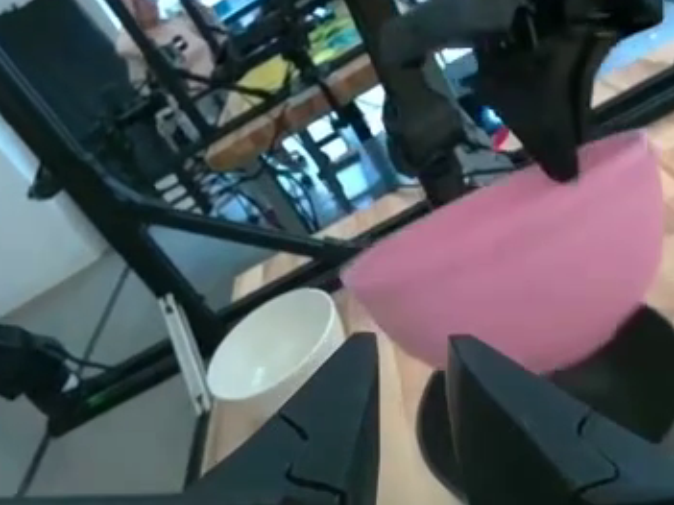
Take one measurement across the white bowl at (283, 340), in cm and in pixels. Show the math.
Real span ~ 14.5 cm
Edge pixels: (224, 400), (328, 296)
Span in the image = sqrt((328 - 224)**2 + (400 - 296)**2) = 147 px
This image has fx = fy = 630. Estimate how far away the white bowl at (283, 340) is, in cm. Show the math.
Depth = focal length * real span / span in the image = 630 * 14.5 / 147 = 62.1 cm
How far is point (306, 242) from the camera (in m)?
0.782
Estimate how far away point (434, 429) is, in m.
0.347
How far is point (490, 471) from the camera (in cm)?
8.6
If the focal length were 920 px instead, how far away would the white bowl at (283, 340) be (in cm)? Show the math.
Depth = focal length * real span / span in the image = 920 * 14.5 / 147 = 90.7 cm
